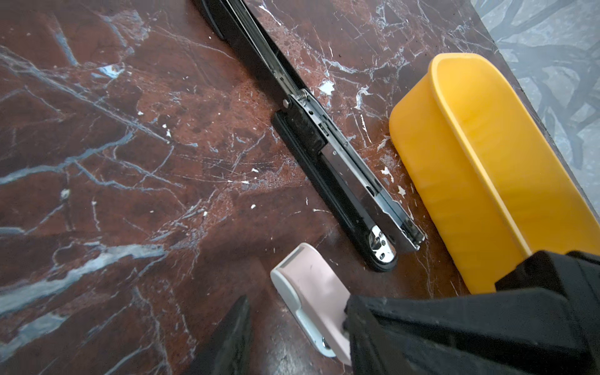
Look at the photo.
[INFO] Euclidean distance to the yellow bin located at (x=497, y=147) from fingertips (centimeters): 31.4
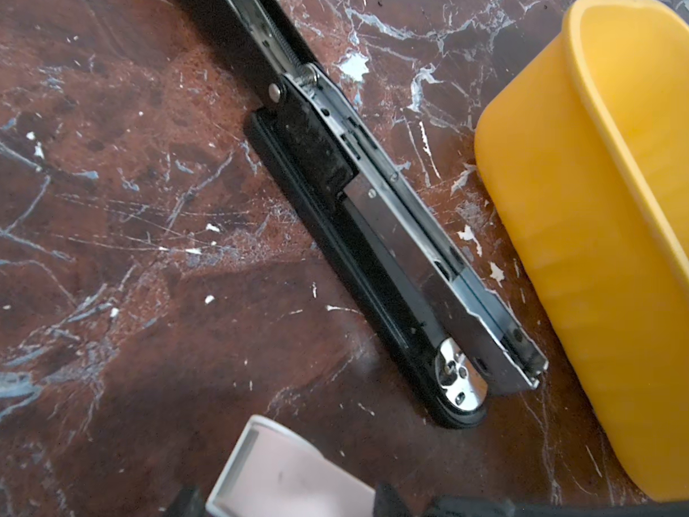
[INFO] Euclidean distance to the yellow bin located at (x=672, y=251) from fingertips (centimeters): 16.2
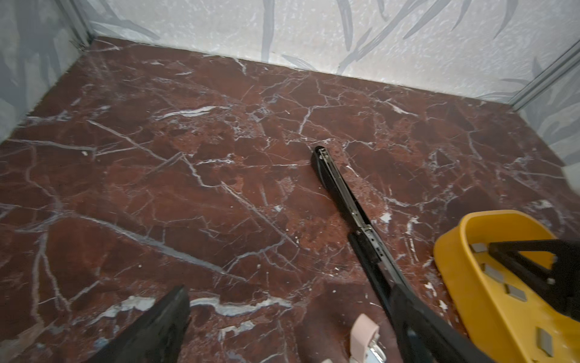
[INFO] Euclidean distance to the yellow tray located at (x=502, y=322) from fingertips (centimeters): 26.3
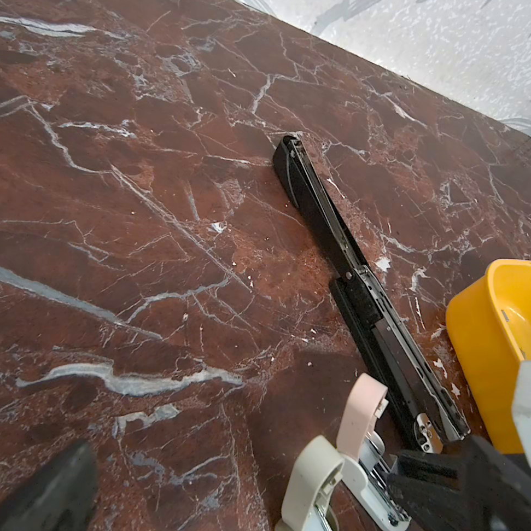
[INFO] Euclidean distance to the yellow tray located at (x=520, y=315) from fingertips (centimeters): 43.2
